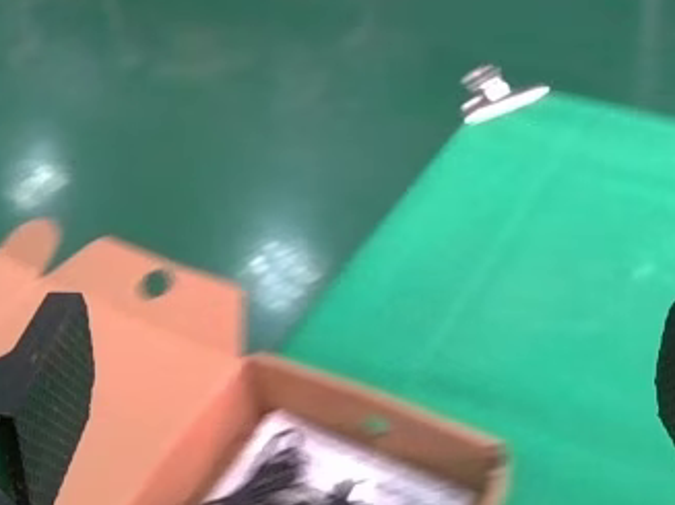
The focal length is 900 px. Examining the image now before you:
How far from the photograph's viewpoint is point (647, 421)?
0.570m

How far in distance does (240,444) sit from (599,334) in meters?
0.258

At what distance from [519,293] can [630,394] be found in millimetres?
116

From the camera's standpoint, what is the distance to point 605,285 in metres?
0.660

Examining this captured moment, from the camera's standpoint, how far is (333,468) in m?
0.566

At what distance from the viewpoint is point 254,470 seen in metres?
0.569

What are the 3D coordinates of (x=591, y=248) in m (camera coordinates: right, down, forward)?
(0.194, -0.003, 0.690)

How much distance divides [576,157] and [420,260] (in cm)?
18.3

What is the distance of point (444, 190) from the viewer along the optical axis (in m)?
0.760

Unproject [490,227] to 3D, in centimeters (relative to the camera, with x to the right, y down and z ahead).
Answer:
(12.2, -1.9, 71.9)

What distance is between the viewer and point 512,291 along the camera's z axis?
2.182 feet

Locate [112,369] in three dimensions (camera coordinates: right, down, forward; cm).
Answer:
(-15.4, 8.1, 61.1)

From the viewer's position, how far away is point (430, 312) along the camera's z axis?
659 mm

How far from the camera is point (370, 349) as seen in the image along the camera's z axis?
63.8 centimetres

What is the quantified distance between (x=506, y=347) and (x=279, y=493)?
190 mm

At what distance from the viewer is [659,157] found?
0.761 m
